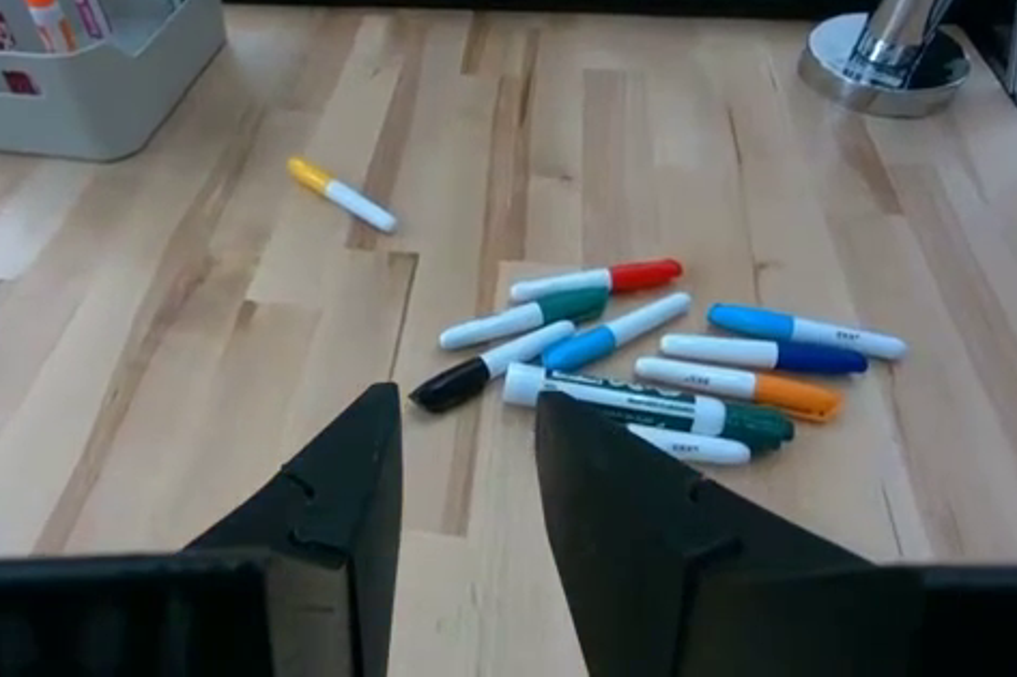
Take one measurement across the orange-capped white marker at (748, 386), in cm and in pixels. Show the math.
Physical size: about 8.5 cm
Endpoints: (639, 359), (837, 409)
Size in pixels = sqrt((837 - 639)^2 + (409 - 359)^2) = 204 px
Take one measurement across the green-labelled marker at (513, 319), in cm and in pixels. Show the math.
Physical size: about 8.5 cm
Endpoints: (442, 335), (608, 299)
Size in pixels = sqrt((608 - 442)^2 + (335 - 299)^2) = 170 px
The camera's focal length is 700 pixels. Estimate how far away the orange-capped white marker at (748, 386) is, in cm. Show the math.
Distance from the camera = focal length * physical size / size in pixels = 700 * 8.5 / 204 = 29.2 cm
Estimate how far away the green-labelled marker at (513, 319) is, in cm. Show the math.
Distance from the camera = focal length * physical size / size in pixels = 700 * 8.5 / 170 = 35.0 cm
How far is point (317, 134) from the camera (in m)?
0.462
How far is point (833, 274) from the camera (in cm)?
36.0
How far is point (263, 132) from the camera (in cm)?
46.7
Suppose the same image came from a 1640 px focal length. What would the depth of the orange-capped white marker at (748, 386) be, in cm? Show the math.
Distance from the camera = focal length * physical size / size in pixels = 1640 * 8.5 / 204 = 68.3 cm
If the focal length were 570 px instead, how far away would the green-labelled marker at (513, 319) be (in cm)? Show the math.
Distance from the camera = focal length * physical size / size in pixels = 570 * 8.5 / 170 = 28.5 cm
